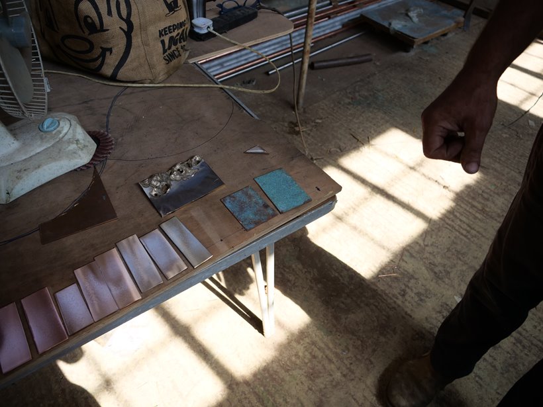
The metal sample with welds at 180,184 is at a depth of 117 cm.
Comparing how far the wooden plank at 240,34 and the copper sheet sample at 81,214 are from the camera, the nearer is the copper sheet sample.
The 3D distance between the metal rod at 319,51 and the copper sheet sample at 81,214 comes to 200 cm.
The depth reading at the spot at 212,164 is 122 cm.
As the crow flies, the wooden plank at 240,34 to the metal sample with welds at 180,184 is 80 cm.
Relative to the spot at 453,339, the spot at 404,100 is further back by 125 cm.
